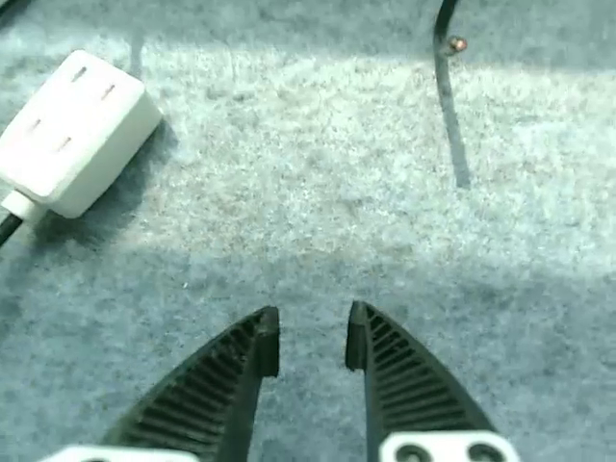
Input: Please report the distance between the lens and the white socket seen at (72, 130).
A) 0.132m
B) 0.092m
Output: A) 0.132m
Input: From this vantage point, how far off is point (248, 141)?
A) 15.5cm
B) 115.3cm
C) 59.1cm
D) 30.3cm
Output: A) 15.5cm
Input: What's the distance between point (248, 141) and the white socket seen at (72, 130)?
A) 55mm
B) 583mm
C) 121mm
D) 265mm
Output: A) 55mm
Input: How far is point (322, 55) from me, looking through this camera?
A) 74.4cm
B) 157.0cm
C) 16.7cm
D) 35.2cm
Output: C) 16.7cm
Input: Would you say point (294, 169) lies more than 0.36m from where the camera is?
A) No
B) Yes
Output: A) No
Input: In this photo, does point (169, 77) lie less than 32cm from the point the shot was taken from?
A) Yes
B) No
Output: A) Yes
